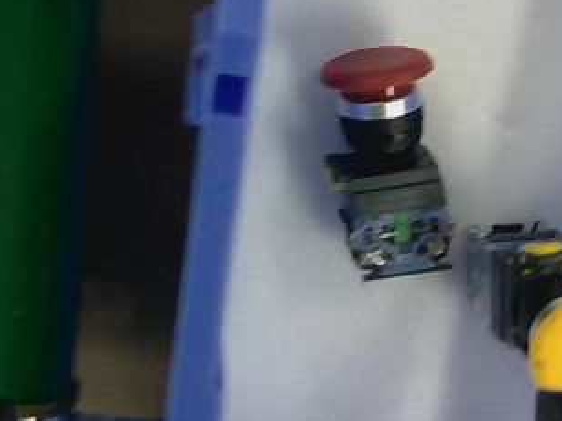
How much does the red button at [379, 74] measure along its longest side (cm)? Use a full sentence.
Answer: Taking its longest dimension, the red button at [379, 74] measures about 3.6 centimeters.
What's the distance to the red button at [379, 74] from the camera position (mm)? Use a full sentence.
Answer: The camera is separated from the red button at [379, 74] by 284 millimeters.
